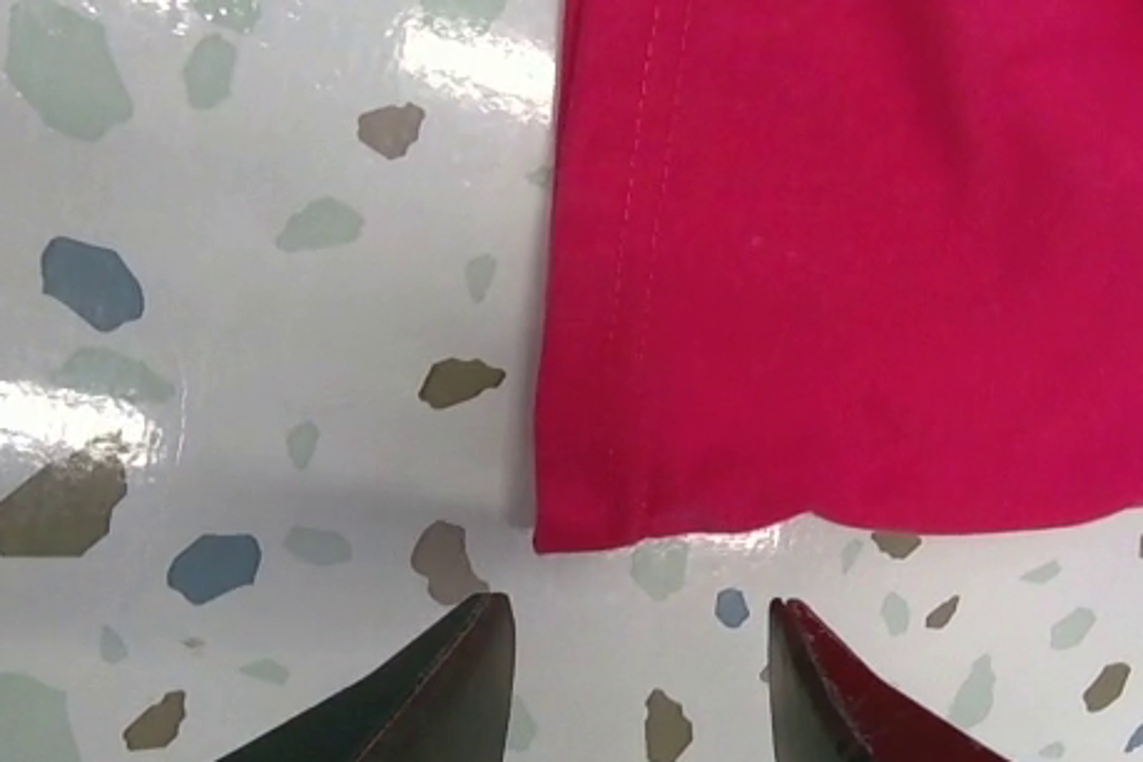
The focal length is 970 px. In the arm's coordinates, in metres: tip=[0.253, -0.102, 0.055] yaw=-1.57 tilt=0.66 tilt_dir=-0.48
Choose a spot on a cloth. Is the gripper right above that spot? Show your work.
Cloth: at (1009, 188)
Going straight down, the gripper lands at: (568, 524)
Error right in the picture ≈ 0.095 m
Error up in the picture ≈ 0.064 m
Picture right, in the arm's axes = (cos(yaw), sin(yaw)) = (cos(-1.57), sin(-1.57)) = (0.001, -1.000)
Picture up, in the arm's axes = (-sin(yaw), cos(yaw)) = (1.000, 0.001)
Move = error right × picture right + error up × picture up = 0.095 × (0.001, -1.000) + 0.064 × (1.000, 0.001) = (0.064, -0.095) m
Target = tip + move = (0.253, -0.102) + (0.064, -0.095) = (0.317, -0.197) m
Length of the move = √(0.064² + (-0.095)²) = 0.115 m
Lined up (within 0.02 m)? 0.115 ≥ 0.02, so no
